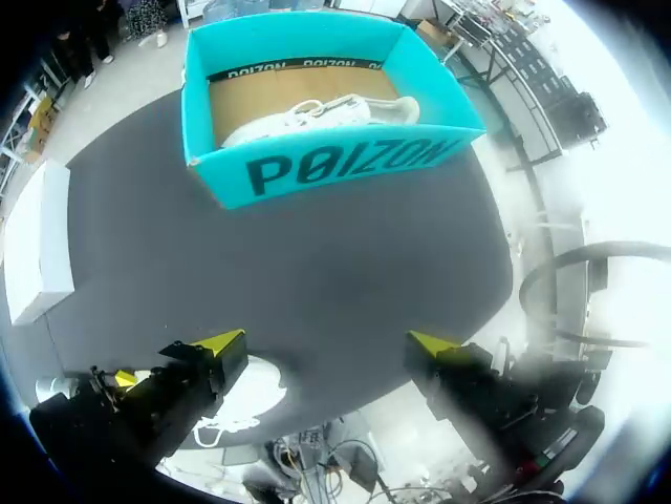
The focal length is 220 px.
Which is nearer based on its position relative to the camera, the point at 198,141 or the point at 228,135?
the point at 198,141

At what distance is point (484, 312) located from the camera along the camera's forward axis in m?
0.405

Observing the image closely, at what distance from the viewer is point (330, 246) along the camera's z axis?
33.1 centimetres

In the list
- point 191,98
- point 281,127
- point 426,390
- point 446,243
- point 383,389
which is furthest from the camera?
point 446,243

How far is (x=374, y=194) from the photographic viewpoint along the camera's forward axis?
35.4 cm

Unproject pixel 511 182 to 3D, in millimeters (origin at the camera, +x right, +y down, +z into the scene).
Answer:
(1822, -720, 1564)

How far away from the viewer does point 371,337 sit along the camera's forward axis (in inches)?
13.26

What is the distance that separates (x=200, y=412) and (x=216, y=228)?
0.282m

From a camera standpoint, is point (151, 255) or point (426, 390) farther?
point (151, 255)

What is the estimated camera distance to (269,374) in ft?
0.826

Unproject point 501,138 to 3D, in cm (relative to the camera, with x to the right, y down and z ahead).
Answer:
(189.0, -126.9, 161.0)

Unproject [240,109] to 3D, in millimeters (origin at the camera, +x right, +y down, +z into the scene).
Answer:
(-153, -251, 304)

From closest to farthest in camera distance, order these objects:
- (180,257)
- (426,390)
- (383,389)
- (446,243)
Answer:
(426,390) → (180,257) → (383,389) → (446,243)

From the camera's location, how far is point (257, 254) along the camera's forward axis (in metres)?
0.306

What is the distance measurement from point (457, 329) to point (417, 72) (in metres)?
0.526

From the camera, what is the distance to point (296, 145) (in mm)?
187

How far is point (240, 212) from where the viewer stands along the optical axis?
0.998 ft

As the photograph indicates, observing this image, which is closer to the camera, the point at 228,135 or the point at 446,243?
the point at 228,135

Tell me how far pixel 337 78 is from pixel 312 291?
16.60 inches

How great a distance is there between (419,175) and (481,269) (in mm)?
248

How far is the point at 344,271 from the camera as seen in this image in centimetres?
33.3

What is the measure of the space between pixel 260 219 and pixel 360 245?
0.510 feet

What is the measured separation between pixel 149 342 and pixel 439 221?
22.16 inches
